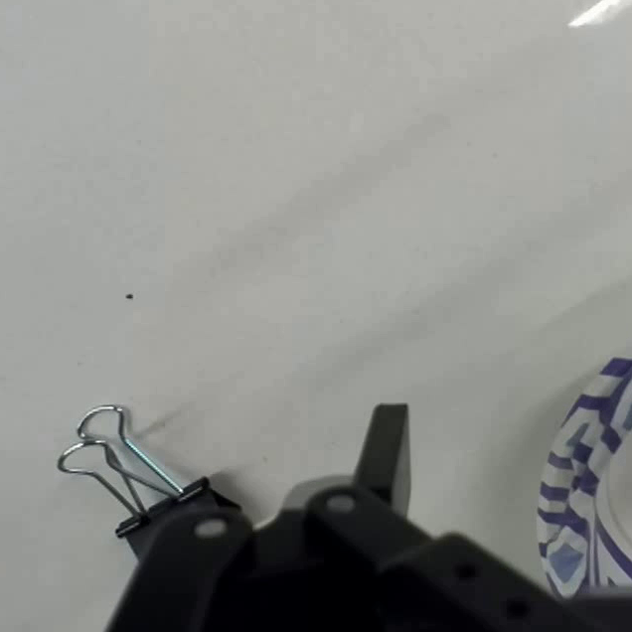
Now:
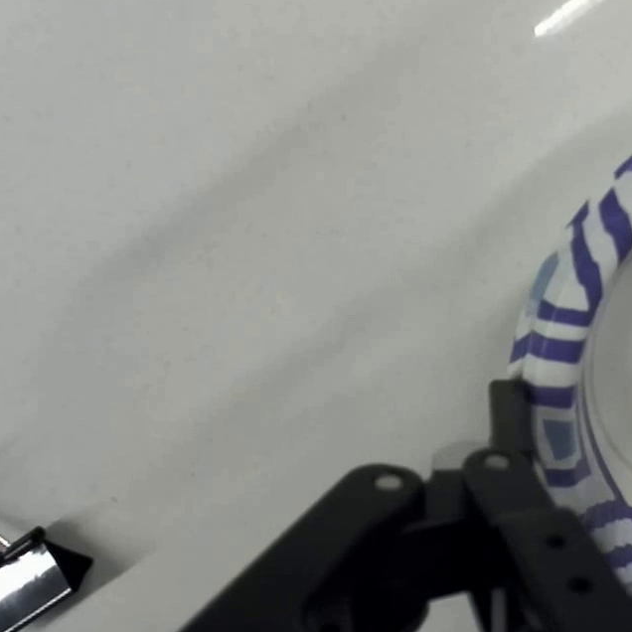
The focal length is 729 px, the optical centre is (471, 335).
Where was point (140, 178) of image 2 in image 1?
[322, 196]
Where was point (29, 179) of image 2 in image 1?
[233, 192]
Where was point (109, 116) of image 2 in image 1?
[304, 145]
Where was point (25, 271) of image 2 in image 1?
[220, 266]
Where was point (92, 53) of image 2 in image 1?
[297, 93]
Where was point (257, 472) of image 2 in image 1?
hidden
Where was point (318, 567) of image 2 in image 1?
on the gripper
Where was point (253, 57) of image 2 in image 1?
[426, 103]
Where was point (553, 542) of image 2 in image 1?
on the gripper
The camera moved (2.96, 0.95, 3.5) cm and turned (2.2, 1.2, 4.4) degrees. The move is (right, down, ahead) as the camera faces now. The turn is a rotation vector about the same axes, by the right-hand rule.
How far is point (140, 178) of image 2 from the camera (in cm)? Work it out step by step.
Same point in image 1: (322, 196)
Lens distortion: small
With the camera's turn undone = (322, 196) rotated by (-2.2, -1.2, -4.4) degrees = (298, 237)
Parallax in x = 298 - 140 = 158 px
Pixels from centre = 298 - 471 = -173 px
Depth = (focal length * move right - pixels from centre * move ahead) / parallax = (729 * 2.96 - (-173) * 3.5) / 158 = (2157.84 - (-605.5)) / 158 = 2763.34 / 158 = 17.5 cm
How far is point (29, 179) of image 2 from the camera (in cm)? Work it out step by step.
Same point in image 1: (233, 192)
Lens distortion: small
With the camera's turn undone = (233, 192) rotated by (-2.2, -1.2, -4.4) degrees = (208, 239)
Parallax in x = 208 - 29 = 179 px
Pixels from centre = 208 - 471 = -263 px
Depth = (focal length * move right - pixels from centre * move ahead) / parallax = (729 * 2.96 - (-263) * 3.5) / 179 = (2157.84 - (-920.5)) / 179 = 3078.34 / 179 = 17.2 cm
